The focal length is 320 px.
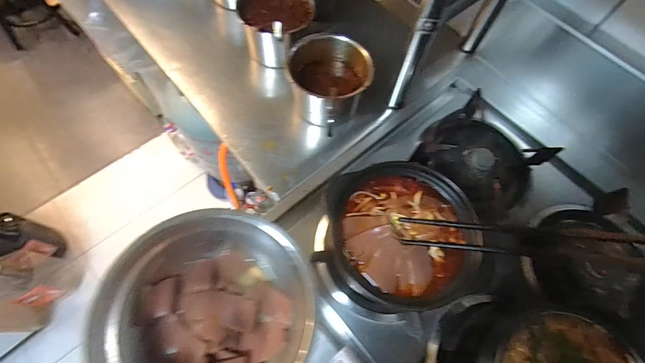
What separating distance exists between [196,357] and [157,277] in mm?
87

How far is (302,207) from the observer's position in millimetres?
554

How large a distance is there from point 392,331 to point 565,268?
0.976 feet

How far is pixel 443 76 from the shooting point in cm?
71.6

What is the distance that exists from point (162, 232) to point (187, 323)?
0.310ft

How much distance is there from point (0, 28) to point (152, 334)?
2618mm

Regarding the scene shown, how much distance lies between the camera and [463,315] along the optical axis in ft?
1.598

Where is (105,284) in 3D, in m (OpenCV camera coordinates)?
(-0.190, 0.090, 0.277)

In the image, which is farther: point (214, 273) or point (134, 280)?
point (214, 273)

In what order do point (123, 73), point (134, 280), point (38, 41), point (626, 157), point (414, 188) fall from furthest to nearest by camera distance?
point (38, 41) > point (123, 73) > point (626, 157) > point (414, 188) > point (134, 280)

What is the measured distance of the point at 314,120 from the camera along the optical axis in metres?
0.639

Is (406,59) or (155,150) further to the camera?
(155,150)

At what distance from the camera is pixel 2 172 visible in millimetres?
1467

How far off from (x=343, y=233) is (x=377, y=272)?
66 mm

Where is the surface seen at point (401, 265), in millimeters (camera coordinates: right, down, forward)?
(102, 107, 406)

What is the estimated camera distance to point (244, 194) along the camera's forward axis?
122.9cm

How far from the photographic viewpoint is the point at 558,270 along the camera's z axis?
1.672 ft

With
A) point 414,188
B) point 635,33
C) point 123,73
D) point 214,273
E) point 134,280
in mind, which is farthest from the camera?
point 123,73

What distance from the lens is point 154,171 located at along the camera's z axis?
156.4 cm

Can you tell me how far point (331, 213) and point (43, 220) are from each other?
1.446 m

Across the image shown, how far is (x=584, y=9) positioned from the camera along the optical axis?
547mm

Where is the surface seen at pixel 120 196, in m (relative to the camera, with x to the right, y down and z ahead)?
(-0.947, 0.070, 1.479)

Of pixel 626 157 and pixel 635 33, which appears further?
pixel 626 157
